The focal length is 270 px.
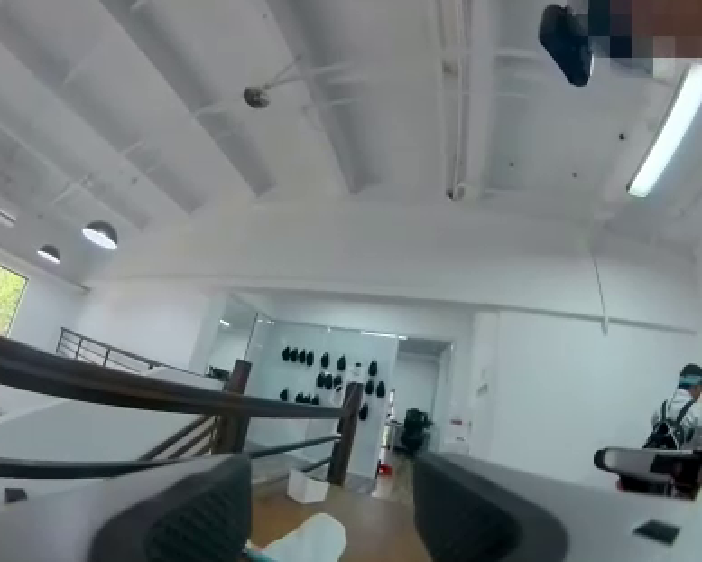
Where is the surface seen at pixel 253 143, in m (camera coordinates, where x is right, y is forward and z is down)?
(-1.185, 3.160, -1.744)

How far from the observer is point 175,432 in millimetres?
2025

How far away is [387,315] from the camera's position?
4392 mm

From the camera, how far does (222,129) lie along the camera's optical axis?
296.9 cm

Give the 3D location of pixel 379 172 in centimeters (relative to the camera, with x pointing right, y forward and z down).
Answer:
(34.9, 321.1, -130.4)

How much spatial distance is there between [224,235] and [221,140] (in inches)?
53.78

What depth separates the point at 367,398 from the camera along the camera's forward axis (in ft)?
13.44

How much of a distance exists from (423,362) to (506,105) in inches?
235.66

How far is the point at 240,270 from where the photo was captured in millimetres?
3396

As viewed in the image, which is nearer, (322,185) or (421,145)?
(421,145)

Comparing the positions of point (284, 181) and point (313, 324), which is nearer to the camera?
point (284, 181)

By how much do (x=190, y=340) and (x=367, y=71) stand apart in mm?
3718

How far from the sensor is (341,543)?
16.00 inches

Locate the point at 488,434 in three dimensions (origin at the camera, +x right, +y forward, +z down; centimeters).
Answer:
(120.2, 196.6, 127.8)

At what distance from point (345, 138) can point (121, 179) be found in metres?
3.73

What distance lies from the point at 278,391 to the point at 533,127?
16.708 ft

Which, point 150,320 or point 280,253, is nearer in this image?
point 280,253

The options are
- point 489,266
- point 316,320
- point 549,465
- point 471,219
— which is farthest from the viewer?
point 316,320

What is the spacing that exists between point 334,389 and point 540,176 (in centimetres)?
411.6

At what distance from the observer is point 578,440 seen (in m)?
1.65

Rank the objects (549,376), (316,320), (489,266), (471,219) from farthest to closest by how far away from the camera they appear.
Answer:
(316,320) > (471,219) > (489,266) > (549,376)

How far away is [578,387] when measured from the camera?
6.087 ft

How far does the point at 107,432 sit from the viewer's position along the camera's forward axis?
56.29 inches
